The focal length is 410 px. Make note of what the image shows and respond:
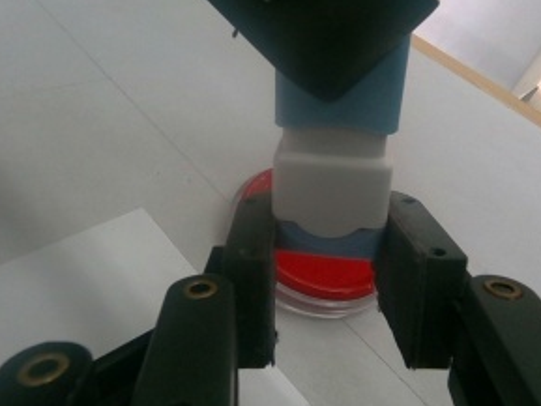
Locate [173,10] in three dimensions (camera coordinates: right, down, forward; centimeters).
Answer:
(-7.6, -15.2, 32.3)

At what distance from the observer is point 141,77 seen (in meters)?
0.251

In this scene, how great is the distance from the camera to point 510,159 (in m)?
0.291

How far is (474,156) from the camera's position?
28.2 centimetres

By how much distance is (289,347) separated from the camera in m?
0.153

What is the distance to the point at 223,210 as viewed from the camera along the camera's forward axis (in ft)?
0.632

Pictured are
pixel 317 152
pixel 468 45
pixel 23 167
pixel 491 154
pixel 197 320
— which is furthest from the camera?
pixel 468 45

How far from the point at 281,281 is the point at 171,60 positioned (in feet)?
0.601

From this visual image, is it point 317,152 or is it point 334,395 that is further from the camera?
point 334,395

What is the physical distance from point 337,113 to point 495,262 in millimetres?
177

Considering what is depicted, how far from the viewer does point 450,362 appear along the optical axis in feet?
0.243

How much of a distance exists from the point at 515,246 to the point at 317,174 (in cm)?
19.6

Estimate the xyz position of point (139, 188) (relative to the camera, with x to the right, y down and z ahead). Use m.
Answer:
(-0.060, -0.007, 0.190)

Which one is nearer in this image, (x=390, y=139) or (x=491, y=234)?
(x=491, y=234)

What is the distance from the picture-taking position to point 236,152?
0.224m

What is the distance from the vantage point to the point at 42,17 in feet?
0.889

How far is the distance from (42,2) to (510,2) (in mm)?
1558

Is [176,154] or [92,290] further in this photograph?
[176,154]

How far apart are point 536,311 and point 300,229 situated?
0.045 meters

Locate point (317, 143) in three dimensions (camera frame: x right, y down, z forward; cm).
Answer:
(0.9, -1.2, 8.1)

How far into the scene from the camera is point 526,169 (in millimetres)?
287

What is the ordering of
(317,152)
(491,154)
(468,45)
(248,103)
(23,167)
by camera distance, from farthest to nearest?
1. (468,45)
2. (491,154)
3. (248,103)
4. (23,167)
5. (317,152)

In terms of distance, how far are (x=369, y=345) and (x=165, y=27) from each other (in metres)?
0.261
